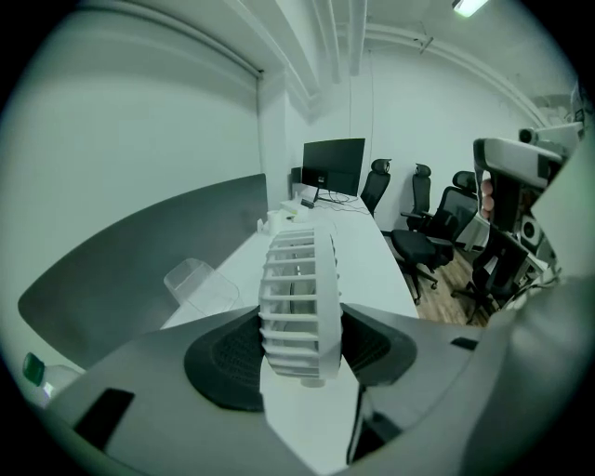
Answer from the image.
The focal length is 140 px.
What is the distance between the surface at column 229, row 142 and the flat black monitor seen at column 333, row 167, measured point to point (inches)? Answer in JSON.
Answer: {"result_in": 26.9}
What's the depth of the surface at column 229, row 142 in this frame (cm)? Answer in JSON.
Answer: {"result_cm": 65.0}
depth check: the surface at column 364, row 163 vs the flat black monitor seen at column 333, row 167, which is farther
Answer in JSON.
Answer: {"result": "surface at column 364, row 163"}
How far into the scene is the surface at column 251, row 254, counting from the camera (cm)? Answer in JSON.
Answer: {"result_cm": 48.8}
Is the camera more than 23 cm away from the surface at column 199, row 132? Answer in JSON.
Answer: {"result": true}
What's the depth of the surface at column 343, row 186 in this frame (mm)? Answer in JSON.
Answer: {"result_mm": 887}
